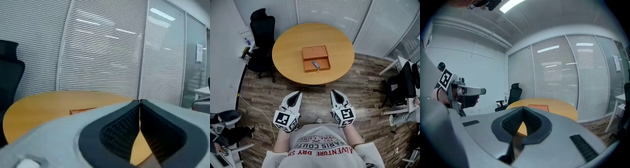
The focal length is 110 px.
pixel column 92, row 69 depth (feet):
4.4
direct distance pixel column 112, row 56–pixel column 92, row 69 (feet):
1.0
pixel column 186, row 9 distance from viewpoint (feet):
4.8
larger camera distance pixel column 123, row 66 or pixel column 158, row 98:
pixel column 158, row 98
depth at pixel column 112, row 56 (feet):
4.5
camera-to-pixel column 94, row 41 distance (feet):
4.2
